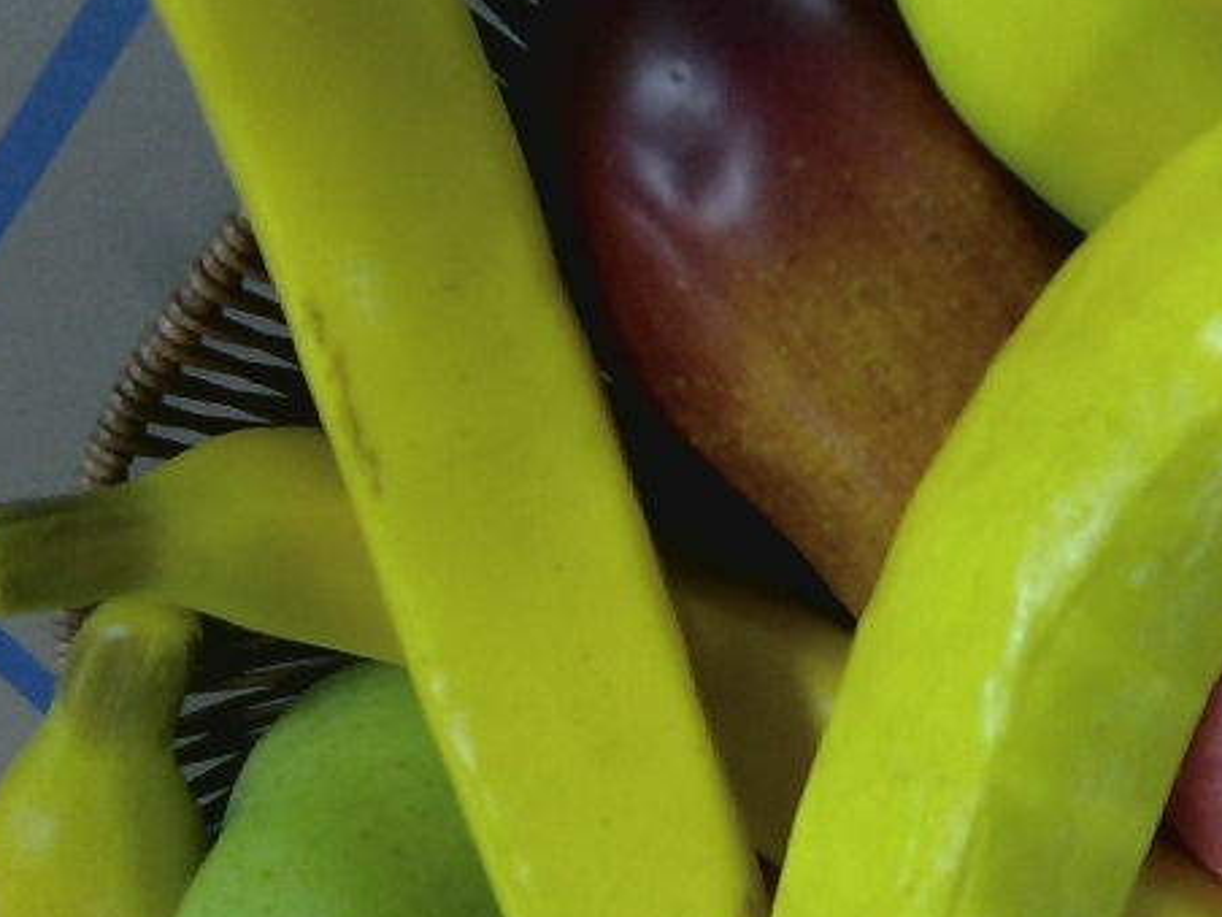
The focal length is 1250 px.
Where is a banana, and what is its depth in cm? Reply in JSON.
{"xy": [323, 33], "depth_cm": 14.4}
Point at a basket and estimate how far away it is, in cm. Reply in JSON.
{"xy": [214, 371], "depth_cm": 20.4}
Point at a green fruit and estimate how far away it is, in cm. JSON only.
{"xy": [341, 912], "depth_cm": 17.6}
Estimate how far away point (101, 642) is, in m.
0.188
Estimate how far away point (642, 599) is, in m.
0.166
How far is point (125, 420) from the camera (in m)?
0.203
